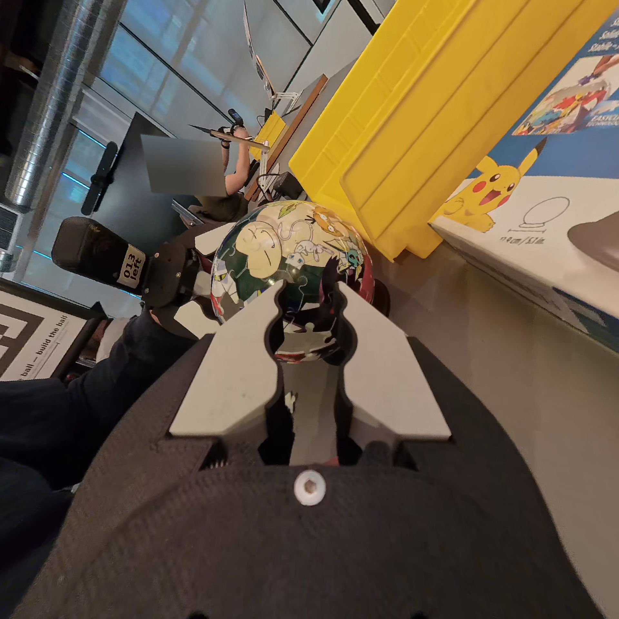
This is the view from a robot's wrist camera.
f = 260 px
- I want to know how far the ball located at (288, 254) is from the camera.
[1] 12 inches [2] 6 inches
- [2]
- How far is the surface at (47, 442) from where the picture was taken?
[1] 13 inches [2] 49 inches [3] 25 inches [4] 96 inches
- [1]
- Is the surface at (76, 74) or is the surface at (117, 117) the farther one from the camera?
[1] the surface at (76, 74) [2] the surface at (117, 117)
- [2]
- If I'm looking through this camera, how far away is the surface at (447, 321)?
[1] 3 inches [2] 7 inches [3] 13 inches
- [2]
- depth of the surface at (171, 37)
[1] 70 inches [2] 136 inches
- [2]
